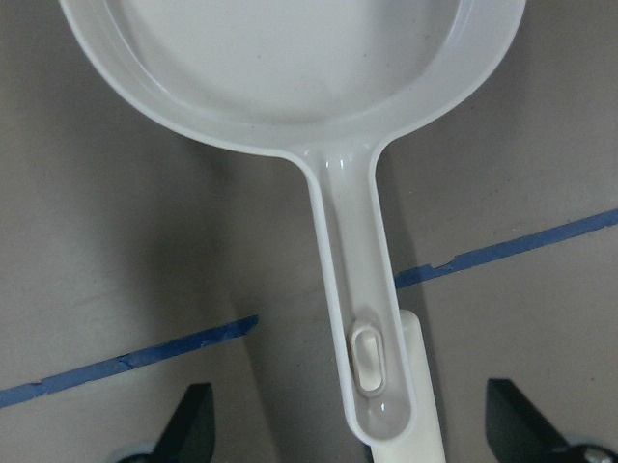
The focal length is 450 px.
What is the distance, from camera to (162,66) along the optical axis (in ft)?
0.775

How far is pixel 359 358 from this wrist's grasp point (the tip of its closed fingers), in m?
0.039

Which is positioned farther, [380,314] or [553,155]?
[553,155]

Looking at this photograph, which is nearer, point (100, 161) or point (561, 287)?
point (100, 161)

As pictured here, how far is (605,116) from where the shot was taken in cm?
27.8

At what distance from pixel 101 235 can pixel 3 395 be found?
4.40 inches

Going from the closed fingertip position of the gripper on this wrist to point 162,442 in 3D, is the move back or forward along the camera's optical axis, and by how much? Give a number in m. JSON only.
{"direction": "back", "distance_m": 0.048}

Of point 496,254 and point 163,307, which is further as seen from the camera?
point 496,254

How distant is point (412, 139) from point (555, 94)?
0.093m

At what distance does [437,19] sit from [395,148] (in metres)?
0.075

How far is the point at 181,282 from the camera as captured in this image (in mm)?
261

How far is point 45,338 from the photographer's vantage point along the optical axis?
0.841 ft

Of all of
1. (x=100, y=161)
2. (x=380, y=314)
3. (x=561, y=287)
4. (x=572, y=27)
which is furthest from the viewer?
(x=561, y=287)

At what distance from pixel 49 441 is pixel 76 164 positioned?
0.544 ft

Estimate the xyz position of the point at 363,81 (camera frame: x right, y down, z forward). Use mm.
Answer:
(29, -86, 254)

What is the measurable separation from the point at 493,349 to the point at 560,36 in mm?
199

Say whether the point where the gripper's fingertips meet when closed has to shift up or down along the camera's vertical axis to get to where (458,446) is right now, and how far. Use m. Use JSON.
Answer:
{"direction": "down", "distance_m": 0.087}

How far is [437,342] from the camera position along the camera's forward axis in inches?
11.36

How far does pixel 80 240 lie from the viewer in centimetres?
25.0

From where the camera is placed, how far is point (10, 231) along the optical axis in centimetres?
24.5

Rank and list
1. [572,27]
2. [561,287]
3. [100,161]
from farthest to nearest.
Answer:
[561,287]
[572,27]
[100,161]

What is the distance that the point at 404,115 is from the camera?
8.74 inches

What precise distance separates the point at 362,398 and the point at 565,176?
0.195m

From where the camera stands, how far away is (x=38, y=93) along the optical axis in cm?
23.6

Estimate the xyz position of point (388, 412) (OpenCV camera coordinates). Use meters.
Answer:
(0.033, 0.078, 0.194)

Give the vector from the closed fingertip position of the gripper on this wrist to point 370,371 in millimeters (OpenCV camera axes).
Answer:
(14, 4, 38)

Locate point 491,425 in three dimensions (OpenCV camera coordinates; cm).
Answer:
(5.7, 6.1, 14.2)
